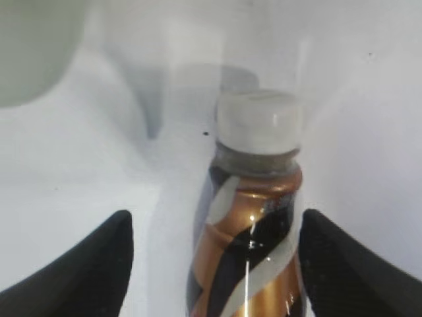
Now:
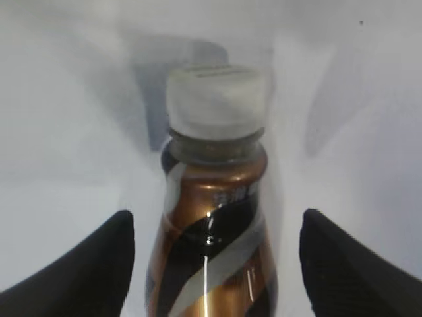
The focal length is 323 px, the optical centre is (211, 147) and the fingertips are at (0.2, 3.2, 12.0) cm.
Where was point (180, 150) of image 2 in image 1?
[230, 164]
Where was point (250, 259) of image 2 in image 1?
[287, 264]
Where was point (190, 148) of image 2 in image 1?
[240, 162]
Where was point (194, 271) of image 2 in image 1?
[242, 275]
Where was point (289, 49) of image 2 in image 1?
[311, 78]
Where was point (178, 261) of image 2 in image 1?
[227, 267]
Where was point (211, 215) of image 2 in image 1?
[253, 222]
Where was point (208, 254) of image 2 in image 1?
[250, 259]
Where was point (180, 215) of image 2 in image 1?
[231, 222]
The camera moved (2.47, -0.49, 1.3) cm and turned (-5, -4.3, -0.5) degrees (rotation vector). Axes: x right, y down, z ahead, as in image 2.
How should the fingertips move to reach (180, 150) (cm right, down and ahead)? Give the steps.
Same point in image 1: (230, 164)
Lens distortion: small
Without the rotation = (230, 164) rotated by (5, 4.3, 0.5) degrees = (254, 136)
Disparity in x = 254 - 180 = 74 px
Pixels from centre = 254 - 211 = 43 px
Depth = (focal length * move right - pixels from centre * move ahead) / disparity = (323 * 2.47 - 43 * 1.3) / 74 = (797.81 - 55.9) / 74 = 741.91 / 74 = 10.0 cm
Right of the camera = (x - centre x) * depth / focal length = (180 - 211) * 10.0 / 323 = -1.0 cm
Down from the camera = (y - centre y) * depth / focal length = (150 - 147) * 10.0 / 323 = 0.1 cm
From the fingertips = (right, down, depth) - fingertips = (-1.0, 0.1, 10.0) - (0.2, 3.2, 12.0) = (-1.2, -3.1, -2.0) cm
If I closed now, would that point be between the fingertips? no
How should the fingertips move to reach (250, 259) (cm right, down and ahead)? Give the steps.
Same point in image 1: (287, 264)
Lens distortion: small
Without the rotation = (287, 264) rotated by (5, 4.3, 0.5) degrees = (310, 236)
Disparity in x = 310 - 250 = 60 px
Pixels from centre = 310 - 211 = 99 px
Depth = (focal length * move right - pixels from centre * move ahead) / disparity = (323 * 2.47 - 99 * 1.3) / 60 = (797.81 - 128.7) / 60 = 669.11 / 60 = 11.2 cm
Right of the camera = (x - centre x) * depth / focal length = (250 - 211) * 11.2 / 323 = 1.4 cm
Down from the camera = (y - centre y) * depth / focal length = (259 - 147) * 11.2 / 323 = 3.9 cm
From the fingertips = (right, down, depth) - fingertips = (1.4, 3.9, 11.2) - (0.2, 3.2, 12.0) = (1.2, 0.7, -0.8) cm
If I closed now, would that point be between the fingertips? yes
